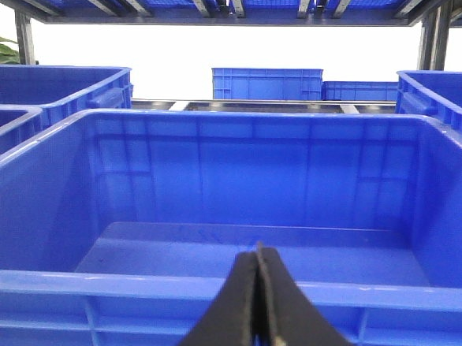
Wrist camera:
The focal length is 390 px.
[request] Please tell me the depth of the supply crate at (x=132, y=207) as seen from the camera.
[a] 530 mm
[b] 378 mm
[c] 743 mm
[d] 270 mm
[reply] [a]
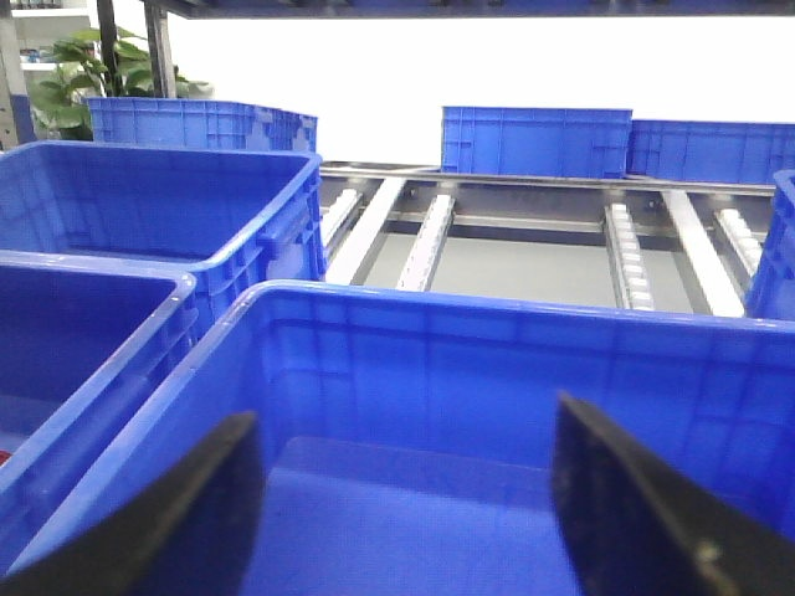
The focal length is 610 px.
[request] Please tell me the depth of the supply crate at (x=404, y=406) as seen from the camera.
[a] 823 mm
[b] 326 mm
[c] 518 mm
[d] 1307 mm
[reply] [c]
